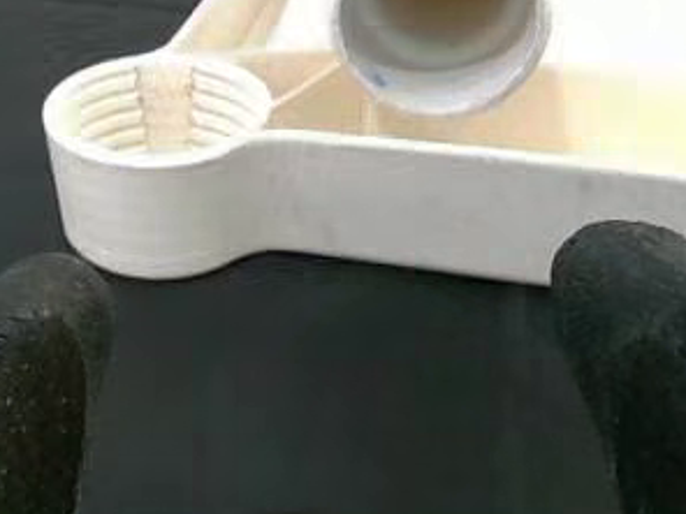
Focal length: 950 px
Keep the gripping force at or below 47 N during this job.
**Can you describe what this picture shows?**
Two dark gripper fingers are near an off-white plastic part with a ridged round socket at one corner and a hollow tube-like piece above it, against a dark surface.

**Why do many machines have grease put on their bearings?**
Grease reduces friction and wear between the moving parts.

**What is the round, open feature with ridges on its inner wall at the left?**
A threaded socket

**camera to point <629, 429> distance pls**
About 85 millimetres

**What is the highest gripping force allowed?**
47 N

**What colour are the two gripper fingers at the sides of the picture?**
Black

**How distant is the spot at <499, 211> from point <492, 68>?**
About 35 millimetres

